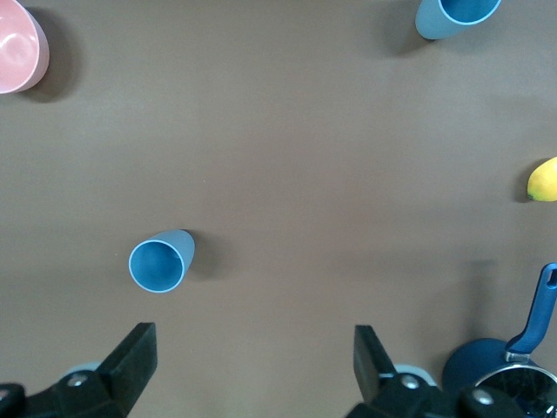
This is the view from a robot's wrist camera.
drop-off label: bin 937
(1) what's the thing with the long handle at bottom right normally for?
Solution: It's a pan, normally used for cooking food on a stove.
(2) Can you estimate how far the spot at (200, 207) is from the slate blue cup at (158, 262)?
Solution: Roughly 10.8 centimetres.
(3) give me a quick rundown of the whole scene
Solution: Two blue cups, a pink cup or bowl and a yellow lemon-like item are spread out on a plain grey-brown surface. A blue pan with a blue handle sits at the lower right. Two black gripper fingers show along the bottom edge.
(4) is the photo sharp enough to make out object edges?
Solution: yes, edges look clear
(5) In this image, is the spot at (237, 130) over 100 centimetres away from the camera? Answer yes or no.
Solution: No.
(6) I want to know how far the slate blue cup at (158, 262) is from the camera.
Solution: Roughly 52.8 centimetres.
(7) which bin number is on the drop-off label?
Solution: bin 937
